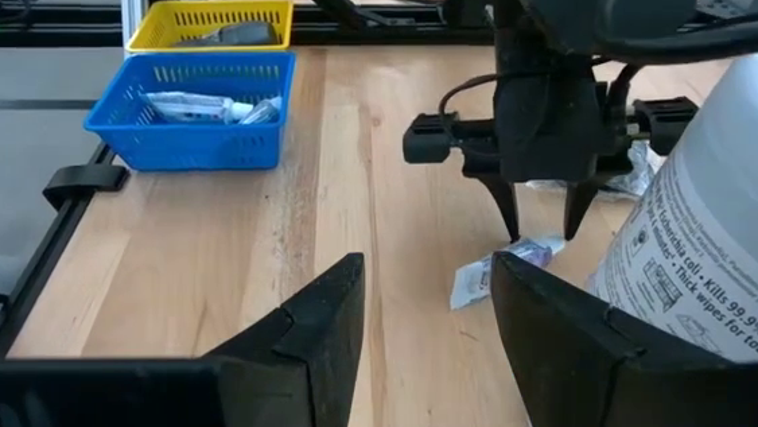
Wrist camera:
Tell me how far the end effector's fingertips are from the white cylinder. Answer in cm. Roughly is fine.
8
